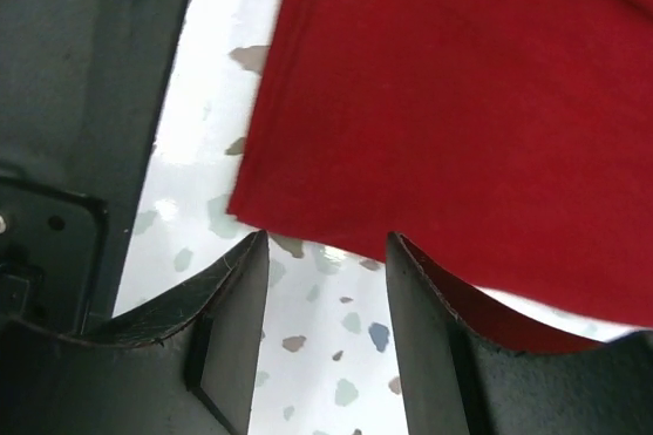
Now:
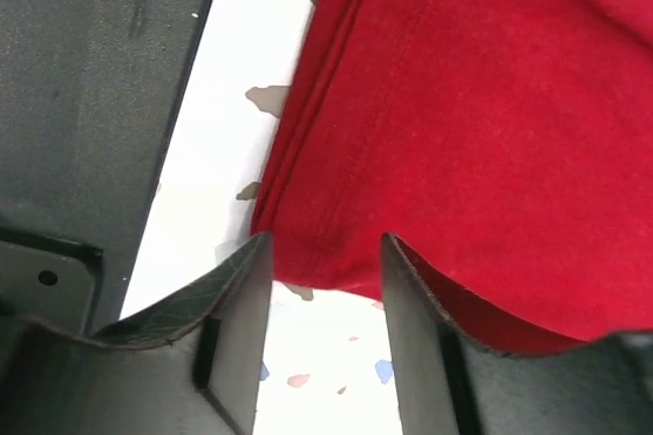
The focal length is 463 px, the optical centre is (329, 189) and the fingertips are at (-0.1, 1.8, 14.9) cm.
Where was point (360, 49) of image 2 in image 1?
[328, 6]
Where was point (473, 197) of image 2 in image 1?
[452, 149]
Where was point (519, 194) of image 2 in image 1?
[499, 146]
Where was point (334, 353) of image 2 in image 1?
[329, 315]
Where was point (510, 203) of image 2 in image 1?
[491, 156]
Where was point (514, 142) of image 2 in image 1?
[488, 93]
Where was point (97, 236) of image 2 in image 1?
[102, 188]
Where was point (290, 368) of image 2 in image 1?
[285, 331]
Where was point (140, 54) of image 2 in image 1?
[137, 20]
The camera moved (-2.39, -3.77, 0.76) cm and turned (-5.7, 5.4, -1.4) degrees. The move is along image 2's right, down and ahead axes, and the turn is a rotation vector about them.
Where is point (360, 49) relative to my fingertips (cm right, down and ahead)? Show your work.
Match in image 1: (328, 6)
Lens distortion: small
With the camera's turn undone = (328, 6) rotated by (5.7, -5.4, 1.4) degrees = (288, -51)
Disparity in y = -51 − 49 = -100 px
Pixels from centre = -51 − 189 = -240 px
Depth = (focal length × move down − pixels from centre × move ahead) / disparity = (463 × (-3.77) − (-240) × 0.76) / (-100) = (-1745.51 − (-182.4)) / (-100) = -1563.11 / (-100) = 15.6 cm
Right of the camera = (x − centre x) × depth / focal length = (360 − 329) × 15.6 / 463 = 1.0 cm
Down from the camera = (y − centre y) × depth / focal length = (49 − 189) × 15.6 / 463 = -4.7 cm
From the fingertips = (right, down, depth) − fingertips = (1.0, -4.7, 15.6) − (-0.1, 1.8, 14.9) = (1.1, -6.5, 0.7) cm
Would closing now pinch that exact spot? no
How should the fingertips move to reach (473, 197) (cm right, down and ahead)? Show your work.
Match in image 1: (452, 149)
Lens distortion: small
With the camera's turn undone = (452, 149) rotated by (5.7, -5.4, 1.4) degrees = (409, 106)
Disparity in y = 106 − 197 = -91 px
Pixels from centre = 106 − 189 = -83 px
Depth = (focal length × move down − pixels from centre × move ahead) / disparity = (463 × (-3.77) − (-83) × 0.76) / (-91) = (-1745.51 − (-63.08)) / (-91) = -1682.43 / (-91) = 18.5 cm
Right of the camera = (x − centre x) × depth / focal length = (473 − 329) × 18.5 / 463 = 5.8 cm
Down from the camera = (y − centre y) × depth / focal length = (197 − 189) × 18.5 / 463 = 0.3 cm
From the fingertips = (right, down, depth) − fingertips = (5.8, 0.3, 18.5) − (-0.1, 1.8, 14.9) = (5.9, -1.5, 3.6) cm
Would closing now pinch that exact spot? no
